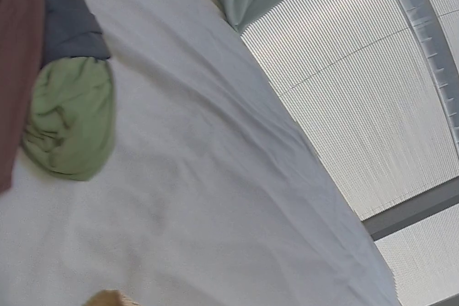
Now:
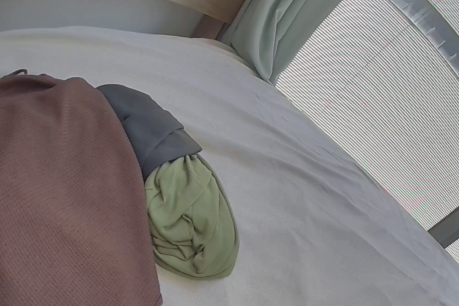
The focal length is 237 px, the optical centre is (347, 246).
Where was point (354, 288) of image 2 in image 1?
[235, 238]
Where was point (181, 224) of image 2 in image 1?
[53, 115]
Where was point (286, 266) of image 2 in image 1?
[157, 191]
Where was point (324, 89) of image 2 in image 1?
[290, 51]
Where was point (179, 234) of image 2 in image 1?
[48, 124]
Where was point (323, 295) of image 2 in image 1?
[190, 233]
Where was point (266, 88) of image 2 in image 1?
[227, 32]
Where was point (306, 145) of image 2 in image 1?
[245, 94]
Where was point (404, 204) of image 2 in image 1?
[343, 188]
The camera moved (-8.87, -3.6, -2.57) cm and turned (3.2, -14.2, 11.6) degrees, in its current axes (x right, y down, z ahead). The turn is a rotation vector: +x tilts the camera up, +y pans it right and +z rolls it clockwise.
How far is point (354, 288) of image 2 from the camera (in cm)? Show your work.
In image 1: (235, 238)
Lens distortion: too large to triangulate
Estimated depth: about 39.0 cm
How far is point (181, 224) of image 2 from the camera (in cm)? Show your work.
In image 1: (53, 115)
Lens distortion: too large to triangulate
Estimated depth: about 19.2 cm
